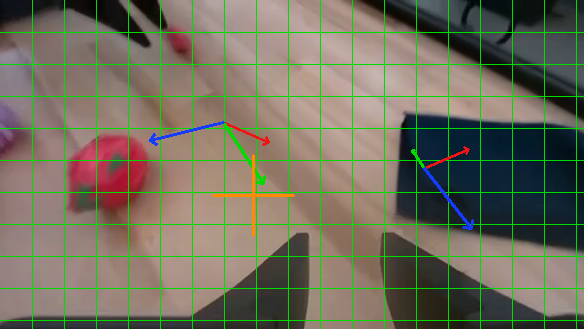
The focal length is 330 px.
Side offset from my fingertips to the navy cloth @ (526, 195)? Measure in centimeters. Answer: right 15.3 centimetres
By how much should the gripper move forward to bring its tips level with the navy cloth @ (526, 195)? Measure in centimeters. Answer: 14.6 centimetres
